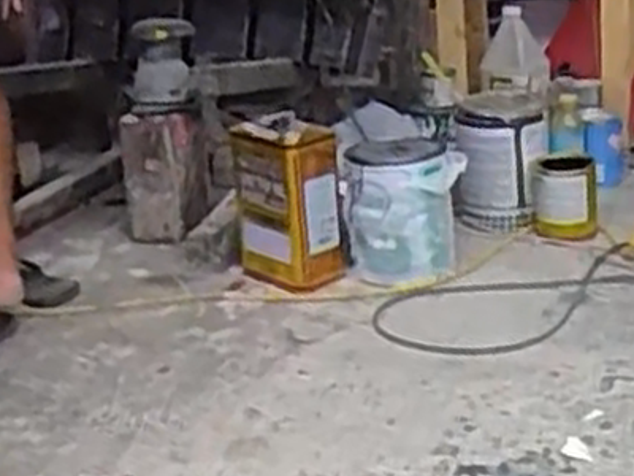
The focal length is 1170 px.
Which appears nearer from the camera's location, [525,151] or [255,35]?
[525,151]

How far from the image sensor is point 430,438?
144.3 centimetres

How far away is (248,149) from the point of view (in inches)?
76.84

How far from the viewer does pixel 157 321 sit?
6.259 ft

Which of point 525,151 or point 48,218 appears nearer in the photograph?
point 525,151

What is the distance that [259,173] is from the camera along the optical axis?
196.4 cm

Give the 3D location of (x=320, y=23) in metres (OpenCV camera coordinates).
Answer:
(0.008, -0.438, 2.381)

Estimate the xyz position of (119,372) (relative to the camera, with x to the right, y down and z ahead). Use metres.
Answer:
(-0.286, 0.195, 1.736)

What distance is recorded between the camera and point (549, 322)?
5.601ft

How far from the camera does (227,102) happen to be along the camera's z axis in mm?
2388

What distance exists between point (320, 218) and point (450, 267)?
231mm

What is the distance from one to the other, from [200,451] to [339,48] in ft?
3.742

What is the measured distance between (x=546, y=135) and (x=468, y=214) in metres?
0.208

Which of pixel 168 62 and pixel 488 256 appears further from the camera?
pixel 168 62

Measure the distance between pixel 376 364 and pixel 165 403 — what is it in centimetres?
29.9

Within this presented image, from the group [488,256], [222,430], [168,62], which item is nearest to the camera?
[222,430]

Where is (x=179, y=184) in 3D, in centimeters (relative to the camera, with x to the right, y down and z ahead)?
(-25.7, -10.0, 221.9)

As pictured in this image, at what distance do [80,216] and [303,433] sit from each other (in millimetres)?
1223

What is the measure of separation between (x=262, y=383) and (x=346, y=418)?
0.176 meters

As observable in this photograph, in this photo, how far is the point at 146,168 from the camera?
225.0 centimetres

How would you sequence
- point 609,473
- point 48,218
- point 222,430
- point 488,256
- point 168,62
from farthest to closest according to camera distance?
point 48,218 → point 168,62 → point 488,256 → point 222,430 → point 609,473

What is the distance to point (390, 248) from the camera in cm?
188.7

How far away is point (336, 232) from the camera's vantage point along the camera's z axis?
1.966 meters
